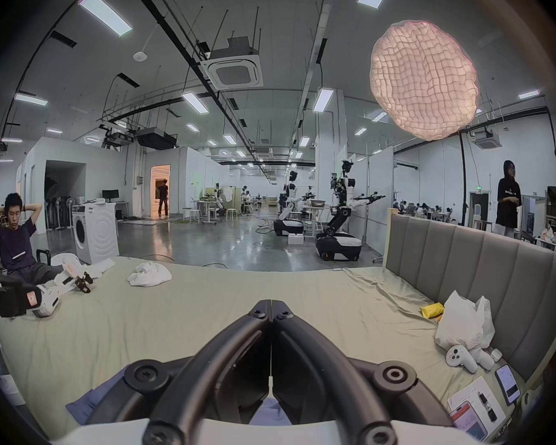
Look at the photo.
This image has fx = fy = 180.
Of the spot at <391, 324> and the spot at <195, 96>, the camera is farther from the spot at <195, 96>.
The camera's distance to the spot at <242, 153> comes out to seven hundred nineteen centimetres.
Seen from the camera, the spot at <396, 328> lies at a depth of forty-six centimetres.
